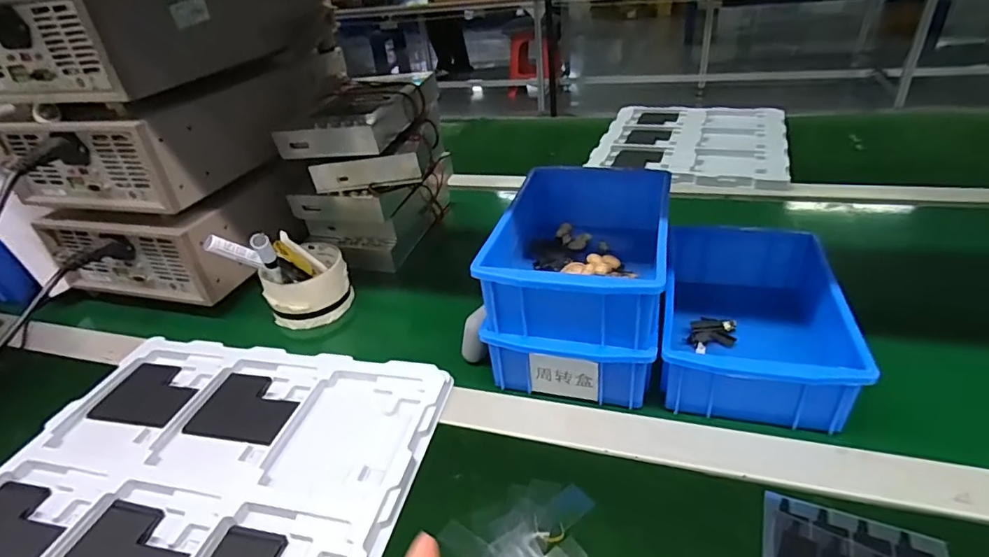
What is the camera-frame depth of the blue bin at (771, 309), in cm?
43.6
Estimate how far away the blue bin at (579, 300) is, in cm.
44.2
